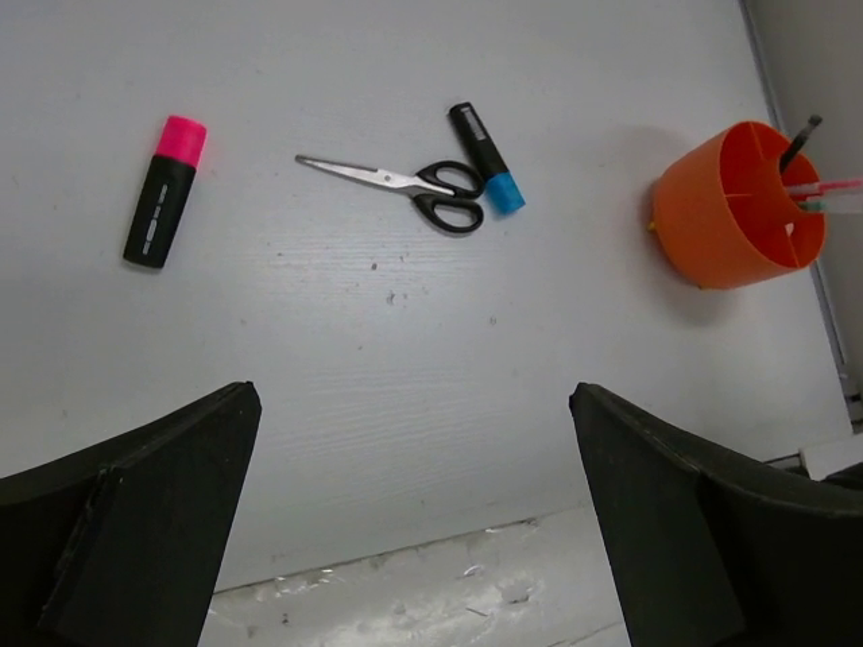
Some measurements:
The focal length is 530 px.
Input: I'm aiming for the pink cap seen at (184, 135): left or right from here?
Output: left
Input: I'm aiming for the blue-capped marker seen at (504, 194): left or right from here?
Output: right
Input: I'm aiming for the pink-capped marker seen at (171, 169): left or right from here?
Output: left
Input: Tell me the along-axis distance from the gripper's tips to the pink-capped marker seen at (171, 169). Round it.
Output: 22cm more.
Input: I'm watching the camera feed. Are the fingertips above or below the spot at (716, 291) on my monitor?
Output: In the camera image, the fingertips are below the spot at (716, 291).
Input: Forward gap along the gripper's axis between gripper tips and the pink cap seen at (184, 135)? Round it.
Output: 24cm.
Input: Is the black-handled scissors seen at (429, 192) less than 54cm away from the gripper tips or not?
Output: yes
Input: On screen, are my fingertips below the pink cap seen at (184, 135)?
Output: Yes.
